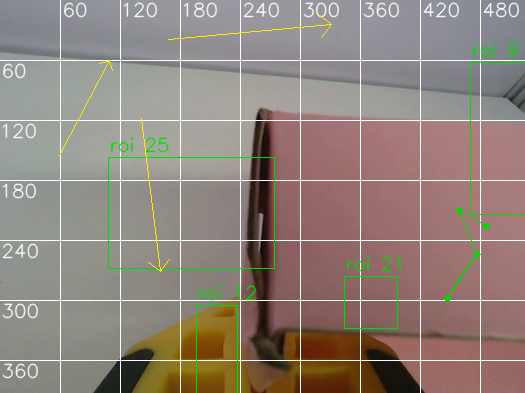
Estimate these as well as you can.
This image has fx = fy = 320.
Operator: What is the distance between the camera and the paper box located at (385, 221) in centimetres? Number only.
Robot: 5.3
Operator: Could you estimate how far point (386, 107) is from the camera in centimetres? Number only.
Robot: 50.0
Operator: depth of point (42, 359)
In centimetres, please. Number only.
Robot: 19.7
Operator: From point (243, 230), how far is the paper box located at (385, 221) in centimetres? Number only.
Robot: 24.4
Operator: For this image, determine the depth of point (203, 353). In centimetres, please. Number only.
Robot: 7.3
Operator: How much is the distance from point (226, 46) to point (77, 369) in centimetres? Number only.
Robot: 43.8
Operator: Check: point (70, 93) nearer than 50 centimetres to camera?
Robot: Yes
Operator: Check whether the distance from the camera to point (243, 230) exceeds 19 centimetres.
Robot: Yes
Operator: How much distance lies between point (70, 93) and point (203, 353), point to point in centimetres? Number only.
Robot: 37.4
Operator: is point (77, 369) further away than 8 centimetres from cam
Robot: Yes
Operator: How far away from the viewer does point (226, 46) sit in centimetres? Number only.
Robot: 47.7
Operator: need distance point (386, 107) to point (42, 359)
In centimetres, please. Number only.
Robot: 51.0
